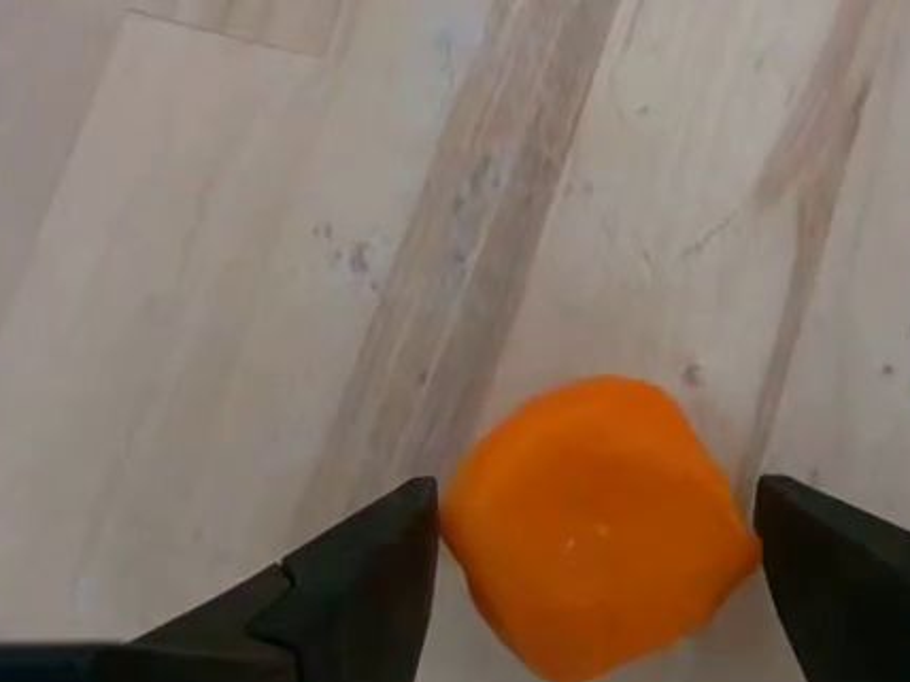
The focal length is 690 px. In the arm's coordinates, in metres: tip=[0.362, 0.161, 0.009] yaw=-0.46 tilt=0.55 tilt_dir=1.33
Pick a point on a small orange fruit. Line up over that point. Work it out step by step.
Small orange fruit: pixel (590, 519)
Spot straight below the gripper: (594, 501)
Offset right in the image ≈ 0.000 m
Offset up in the image ≈ -0.003 m
Image right, in the arm's axes = (cos(yaw), sin(yaw)) = (cos(-0.46), sin(-0.46)) = (0.896, -0.444)
Image up, in the arm's axes = (-sin(yaw), cos(yaw)) = (0.444, 0.896)
Move = offset right × image right + offset up × image up = 0.000 × (0.896, -0.444) + (-0.003) × (0.444, 0.896) = (-0.001, -0.003) m
New position = tip + move = (0.362, 0.161) + (-0.001, -0.003) = (0.361, 0.158) m
Length of the move = √((-0.001)² + (-0.003)²) = 0.003 m
Already lined up (within 0.02 m)? 0.003 < 0.02, so yes
